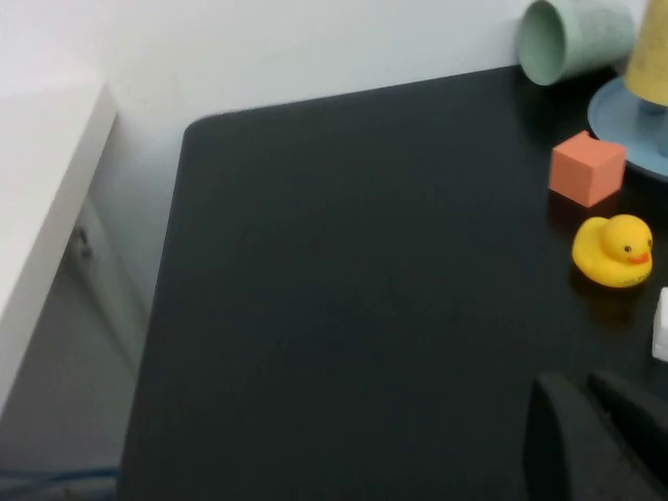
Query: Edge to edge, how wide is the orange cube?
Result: ~62mm
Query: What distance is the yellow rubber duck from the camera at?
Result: ~418mm
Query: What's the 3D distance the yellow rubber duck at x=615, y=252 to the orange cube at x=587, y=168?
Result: ~91mm
